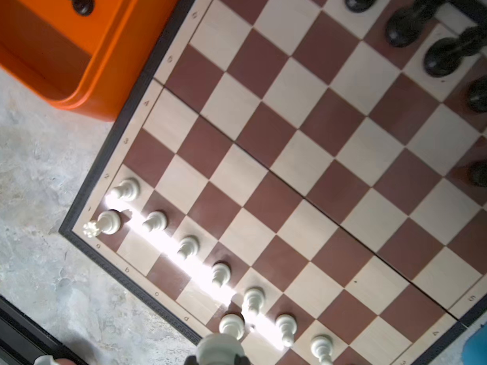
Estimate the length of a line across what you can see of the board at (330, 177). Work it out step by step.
Real span ≈ 27.0 cm
Edges: (168, 43), (479, 300)
Span in the image = sqrt((479 - 168)^2 + (300 - 43)^2) = 403 px
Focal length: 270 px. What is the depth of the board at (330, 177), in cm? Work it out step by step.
Distance = focal length * real span / span in the image = 270 * 27.0 / 403 = 18.1 cm
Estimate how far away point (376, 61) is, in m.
0.17
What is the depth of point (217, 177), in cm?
19.6
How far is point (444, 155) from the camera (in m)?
0.17
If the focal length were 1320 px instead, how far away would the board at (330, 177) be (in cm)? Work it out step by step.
Distance = focal length * real span / span in the image = 1320 * 27.0 / 403 = 88.4 cm
